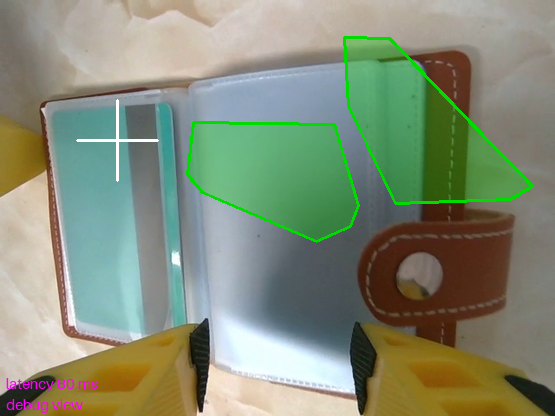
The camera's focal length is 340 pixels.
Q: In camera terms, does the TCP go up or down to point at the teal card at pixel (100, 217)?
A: Up
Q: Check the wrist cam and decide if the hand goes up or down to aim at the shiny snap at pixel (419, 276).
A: Up
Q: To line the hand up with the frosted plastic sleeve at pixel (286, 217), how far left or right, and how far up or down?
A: 0.2 cm to the right and 2.6 cm up
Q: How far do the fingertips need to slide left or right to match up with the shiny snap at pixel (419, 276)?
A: 3.3 cm to the right
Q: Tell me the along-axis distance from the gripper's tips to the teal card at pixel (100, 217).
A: Roughly 4.8 cm
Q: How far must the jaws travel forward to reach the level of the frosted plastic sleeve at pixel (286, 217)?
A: Roughly 2.3 cm
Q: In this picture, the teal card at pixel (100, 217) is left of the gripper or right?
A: Left
